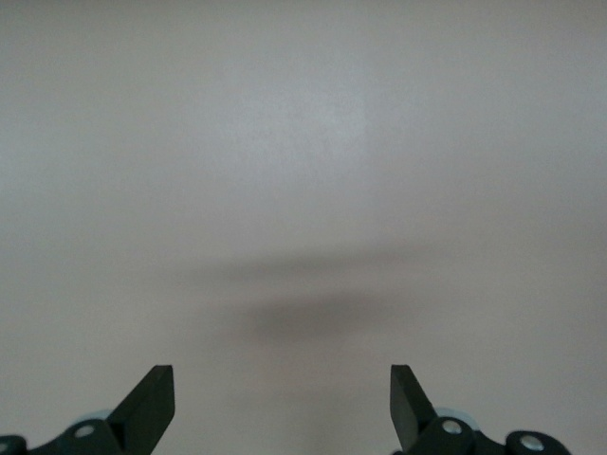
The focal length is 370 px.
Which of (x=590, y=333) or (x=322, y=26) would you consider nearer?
(x=322, y=26)

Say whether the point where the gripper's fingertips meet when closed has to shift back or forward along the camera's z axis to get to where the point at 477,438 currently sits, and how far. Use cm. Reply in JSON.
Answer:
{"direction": "back", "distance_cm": 6.4}

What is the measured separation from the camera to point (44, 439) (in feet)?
1.93

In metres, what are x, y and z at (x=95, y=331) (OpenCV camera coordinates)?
(-0.326, 0.154, 0.564)

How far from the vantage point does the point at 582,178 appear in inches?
20.59

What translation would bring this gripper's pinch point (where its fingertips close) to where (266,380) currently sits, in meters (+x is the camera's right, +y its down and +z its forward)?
(-0.053, 0.170, 0.408)

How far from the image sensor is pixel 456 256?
21.30 inches

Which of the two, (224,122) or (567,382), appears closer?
(224,122)

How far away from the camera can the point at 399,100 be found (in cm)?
51.0

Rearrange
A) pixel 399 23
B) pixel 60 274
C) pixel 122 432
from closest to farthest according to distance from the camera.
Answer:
pixel 122 432 → pixel 399 23 → pixel 60 274

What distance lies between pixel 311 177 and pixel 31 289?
18.01 inches

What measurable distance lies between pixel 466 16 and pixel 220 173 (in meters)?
0.40

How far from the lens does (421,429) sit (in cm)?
11.1

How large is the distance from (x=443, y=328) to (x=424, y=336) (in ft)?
0.10

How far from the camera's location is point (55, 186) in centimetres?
53.2

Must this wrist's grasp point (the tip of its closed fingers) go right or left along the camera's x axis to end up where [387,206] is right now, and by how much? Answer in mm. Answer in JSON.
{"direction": "right", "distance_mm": 127}

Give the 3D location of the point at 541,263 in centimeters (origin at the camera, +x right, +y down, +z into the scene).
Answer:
(34.8, 4.8, 54.1)

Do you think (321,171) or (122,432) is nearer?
(122,432)

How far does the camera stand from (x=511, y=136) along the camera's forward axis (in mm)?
515

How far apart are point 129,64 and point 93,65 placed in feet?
0.17

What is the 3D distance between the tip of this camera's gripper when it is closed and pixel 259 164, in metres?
0.40

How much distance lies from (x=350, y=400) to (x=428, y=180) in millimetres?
358

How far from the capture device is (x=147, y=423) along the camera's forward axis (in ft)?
0.41

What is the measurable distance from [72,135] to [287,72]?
0.32 meters

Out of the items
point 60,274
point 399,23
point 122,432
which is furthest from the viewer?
point 60,274

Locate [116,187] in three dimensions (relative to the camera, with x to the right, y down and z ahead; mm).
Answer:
(-276, -65, 531)

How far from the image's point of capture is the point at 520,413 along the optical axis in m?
0.57
